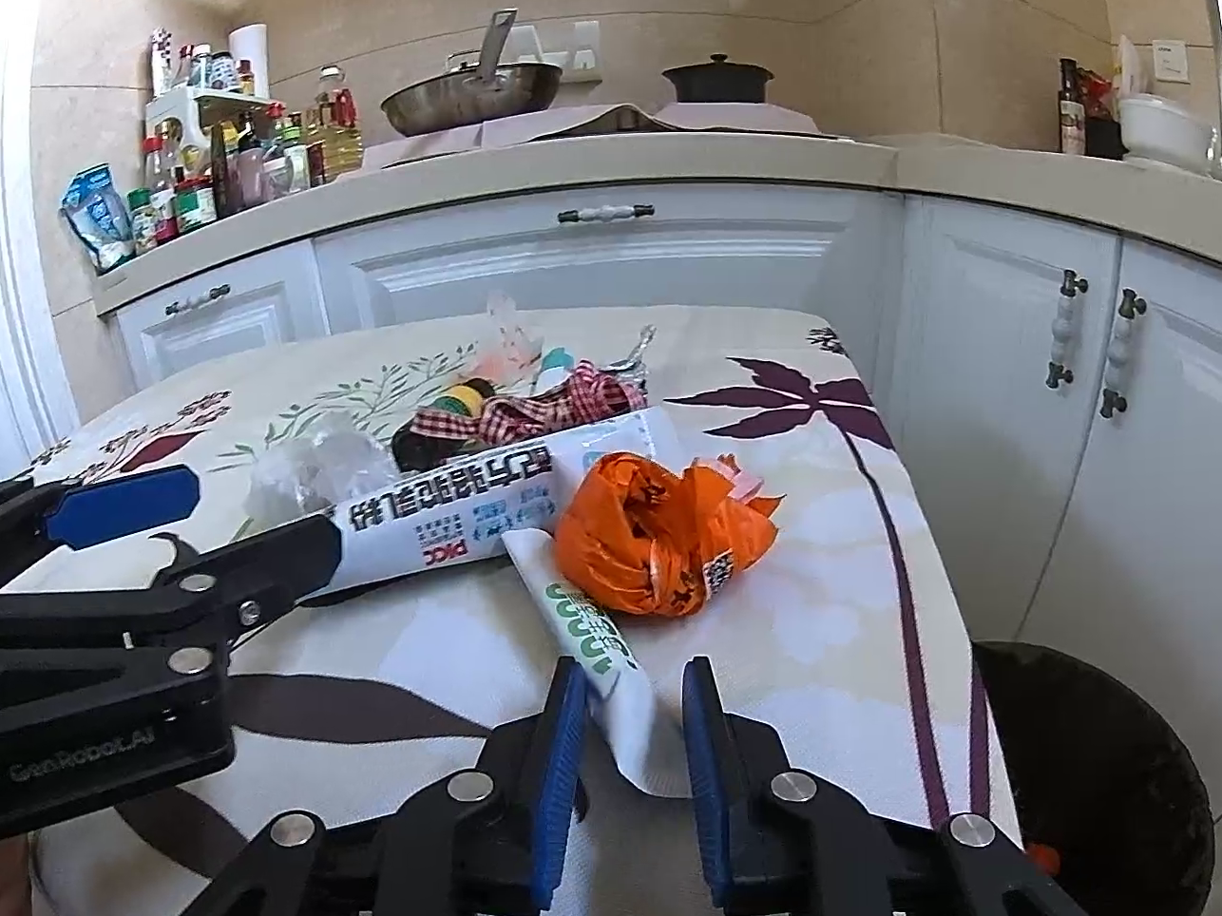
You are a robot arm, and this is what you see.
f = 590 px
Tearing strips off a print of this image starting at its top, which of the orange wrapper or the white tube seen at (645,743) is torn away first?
the orange wrapper
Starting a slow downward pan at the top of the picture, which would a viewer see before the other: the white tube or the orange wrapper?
the orange wrapper
